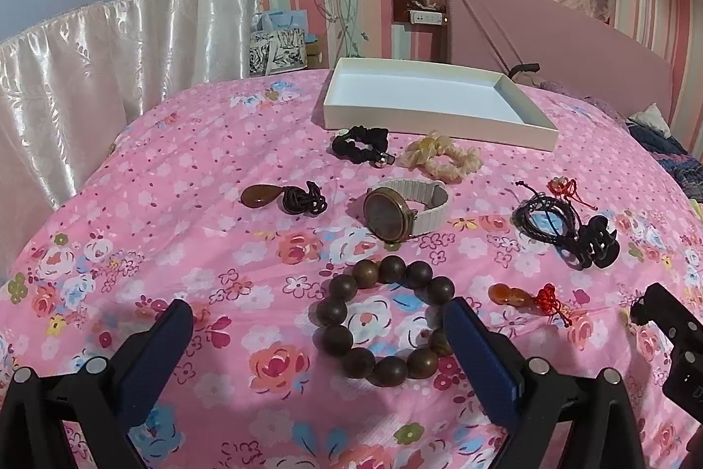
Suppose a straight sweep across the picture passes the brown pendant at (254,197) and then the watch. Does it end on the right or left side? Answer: Right
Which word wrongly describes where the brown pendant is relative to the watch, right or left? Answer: Right
